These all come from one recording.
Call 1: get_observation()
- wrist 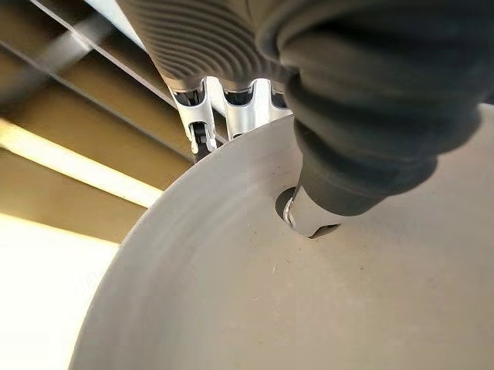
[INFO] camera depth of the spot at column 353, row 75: 2.0 in
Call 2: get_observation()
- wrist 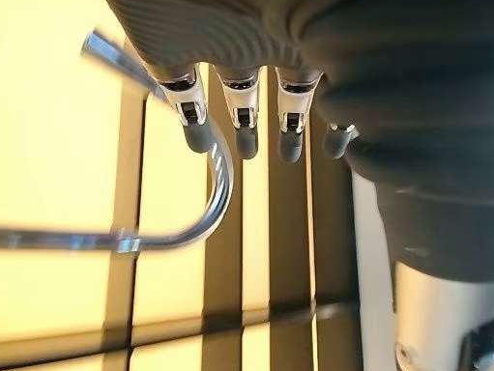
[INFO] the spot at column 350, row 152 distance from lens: 2.9 in
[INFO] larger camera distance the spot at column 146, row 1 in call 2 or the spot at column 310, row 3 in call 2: the spot at column 146, row 1 in call 2
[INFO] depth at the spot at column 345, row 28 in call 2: 2.2 in
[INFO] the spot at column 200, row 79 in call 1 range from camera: 4.0 in
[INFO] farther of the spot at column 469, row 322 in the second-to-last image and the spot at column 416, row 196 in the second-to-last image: the spot at column 416, row 196 in the second-to-last image
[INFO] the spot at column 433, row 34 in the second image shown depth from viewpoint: 2.0 in
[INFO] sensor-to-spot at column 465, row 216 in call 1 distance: 4.3 in
